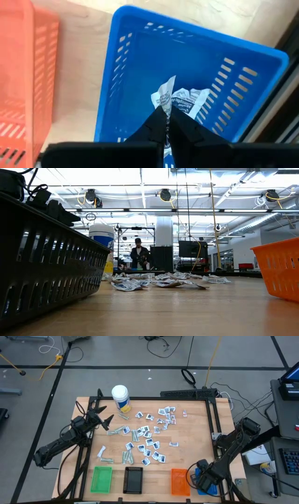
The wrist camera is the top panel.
In this image, the depth of the white sachet at pixel x=180, y=103 is roughly 16 cm.
Point x=39, y=132 appears at a camera distance of 13 cm.
Between point x=120, y=98 and point x=64, y=44, the one that comes first in depth is point x=64, y=44.
